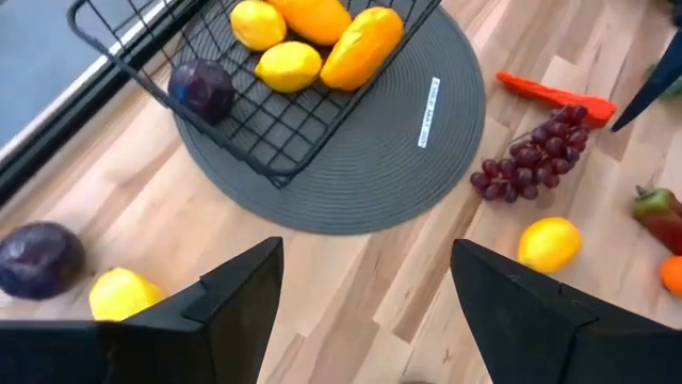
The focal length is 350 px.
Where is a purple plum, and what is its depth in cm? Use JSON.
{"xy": [200, 90], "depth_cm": 32.9}
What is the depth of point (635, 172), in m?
0.427
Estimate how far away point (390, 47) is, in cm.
37.9
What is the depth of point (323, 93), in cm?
40.5
